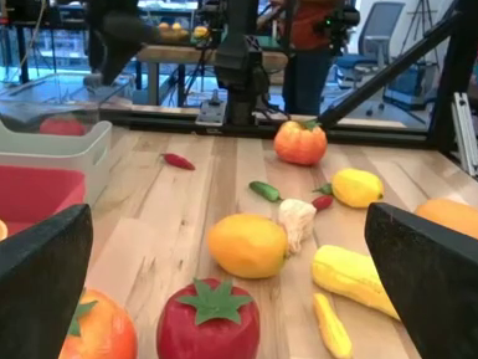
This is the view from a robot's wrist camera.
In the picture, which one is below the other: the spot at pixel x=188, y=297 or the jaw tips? the spot at pixel x=188, y=297
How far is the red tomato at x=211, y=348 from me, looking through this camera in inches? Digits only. 9.1
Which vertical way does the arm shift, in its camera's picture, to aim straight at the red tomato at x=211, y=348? down
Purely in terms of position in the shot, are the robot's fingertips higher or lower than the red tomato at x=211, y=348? higher
